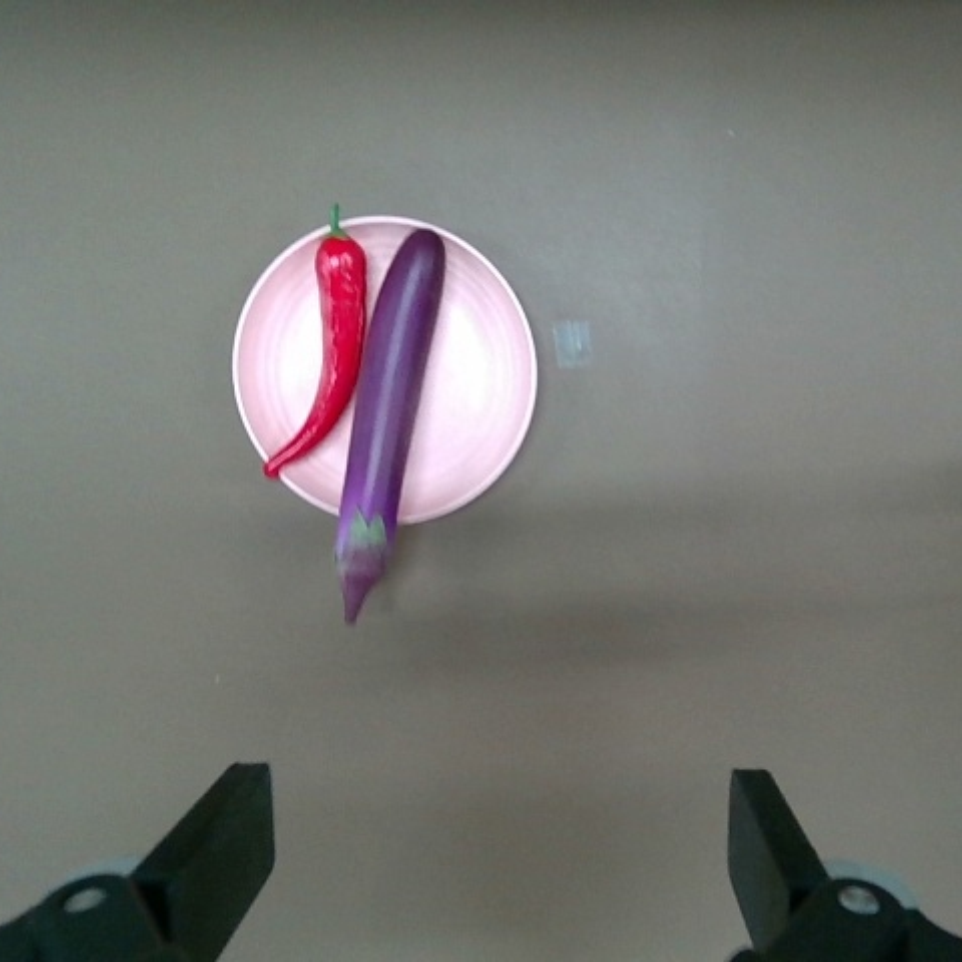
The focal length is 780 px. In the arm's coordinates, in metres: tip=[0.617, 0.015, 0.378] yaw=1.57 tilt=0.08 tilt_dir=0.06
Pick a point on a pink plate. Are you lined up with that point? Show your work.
Pink plate: at (490, 381)
Going straight down, the gripper lands at: (536, 485)
Offset right in the picture ≈ -0.030 m
Offset up in the picture ≈ 0.073 m
Picture right, in the arm's axes = (cos(yaw), sin(yaw)) = (cos(1.57), sin(1.57)) = (0.001, 1.000)
Picture up, in the arm's axes = (-sin(yaw), cos(yaw)) = (-1.000, 0.001)
Move = offset right * picture right + offset up * picture up = -0.030 * (0.001, 1.000) + 0.073 * (-1.000, 0.001) = (-0.073, -0.030) m
New position = tip + move = (0.617, 0.015) + (-0.073, -0.030) = (0.544, -0.015) m
Distance to move = sqrt((-0.073)^2 + (-0.030)^2) = 0.079 m
Lined up (within 0.02 m)? 0.079 >= 0.02, so no
